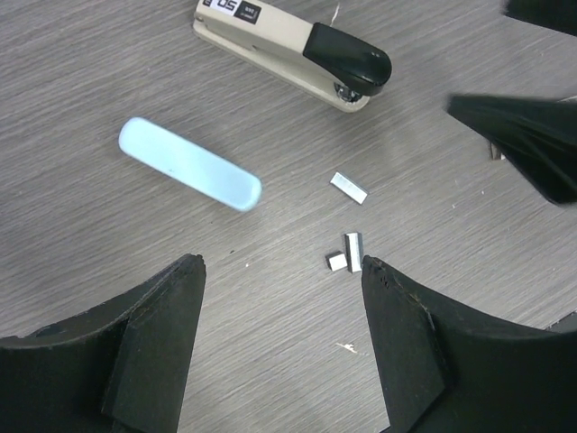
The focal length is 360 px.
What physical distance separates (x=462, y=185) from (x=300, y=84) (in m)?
0.182

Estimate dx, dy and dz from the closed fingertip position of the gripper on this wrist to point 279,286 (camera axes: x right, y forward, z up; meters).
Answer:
(-0.006, 0.162, -0.041)

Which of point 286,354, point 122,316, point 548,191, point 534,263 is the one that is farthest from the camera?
point 534,263

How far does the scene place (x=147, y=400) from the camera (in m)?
0.089

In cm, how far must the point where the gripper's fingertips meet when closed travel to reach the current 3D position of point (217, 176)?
11.4

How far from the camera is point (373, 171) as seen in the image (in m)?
0.318

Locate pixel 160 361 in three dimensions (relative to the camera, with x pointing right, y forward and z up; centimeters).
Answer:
(-3.6, 9.8, -4.0)

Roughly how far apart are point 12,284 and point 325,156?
0.878ft

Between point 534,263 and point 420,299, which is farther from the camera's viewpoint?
point 534,263

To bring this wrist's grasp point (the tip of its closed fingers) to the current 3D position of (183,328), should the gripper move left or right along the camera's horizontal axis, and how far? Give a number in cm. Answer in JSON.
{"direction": "left", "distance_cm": 3.3}

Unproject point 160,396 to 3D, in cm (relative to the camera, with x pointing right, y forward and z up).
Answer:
(-3.6, 9.8, -5.0)

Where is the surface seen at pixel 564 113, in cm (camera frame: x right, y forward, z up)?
(11.6, 14.7, 4.4)

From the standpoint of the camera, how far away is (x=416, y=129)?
32.2 centimetres

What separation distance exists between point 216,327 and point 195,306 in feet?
0.595

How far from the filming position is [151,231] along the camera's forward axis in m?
0.284

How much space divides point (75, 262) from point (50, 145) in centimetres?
9.0

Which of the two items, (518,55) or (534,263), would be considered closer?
(518,55)

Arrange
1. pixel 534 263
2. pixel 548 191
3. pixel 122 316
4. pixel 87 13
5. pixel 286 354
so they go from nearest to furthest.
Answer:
pixel 122 316
pixel 548 191
pixel 87 13
pixel 286 354
pixel 534 263

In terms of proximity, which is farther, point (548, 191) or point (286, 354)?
point (286, 354)

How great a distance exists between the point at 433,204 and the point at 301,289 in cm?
14.8

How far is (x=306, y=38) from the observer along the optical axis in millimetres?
244

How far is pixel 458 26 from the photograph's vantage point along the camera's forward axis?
1.050 feet

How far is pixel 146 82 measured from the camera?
0.890ft

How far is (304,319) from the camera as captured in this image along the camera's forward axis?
1.049 ft

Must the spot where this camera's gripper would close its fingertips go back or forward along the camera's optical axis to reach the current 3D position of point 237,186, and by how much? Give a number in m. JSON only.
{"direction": "forward", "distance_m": 0.094}

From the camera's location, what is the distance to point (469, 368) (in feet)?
0.208

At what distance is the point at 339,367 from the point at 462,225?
180 mm
